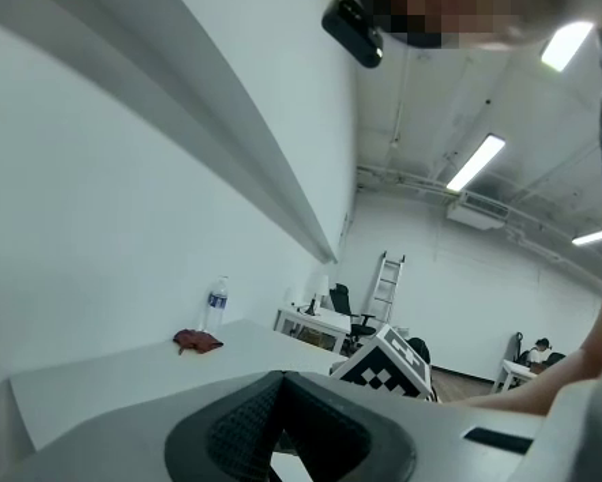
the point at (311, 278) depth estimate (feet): 7
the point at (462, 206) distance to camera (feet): 10
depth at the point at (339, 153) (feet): 5
